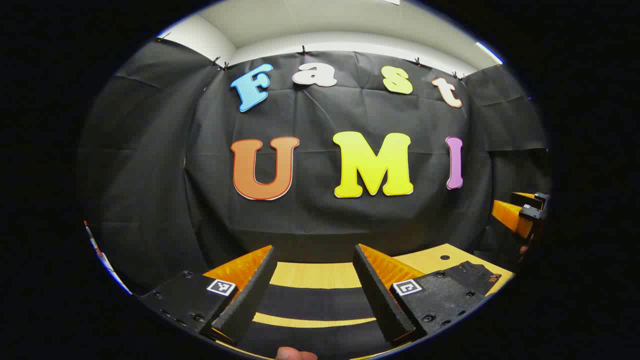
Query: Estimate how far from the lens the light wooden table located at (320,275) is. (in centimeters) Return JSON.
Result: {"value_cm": 52.6}
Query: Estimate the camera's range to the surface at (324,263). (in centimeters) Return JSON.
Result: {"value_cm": 65.9}
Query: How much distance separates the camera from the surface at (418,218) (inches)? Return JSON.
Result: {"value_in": 26.1}
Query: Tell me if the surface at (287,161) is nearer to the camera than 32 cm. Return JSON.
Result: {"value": false}
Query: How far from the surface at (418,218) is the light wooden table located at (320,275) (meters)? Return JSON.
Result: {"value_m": 0.544}
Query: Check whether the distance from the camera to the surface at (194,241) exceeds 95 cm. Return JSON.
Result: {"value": false}
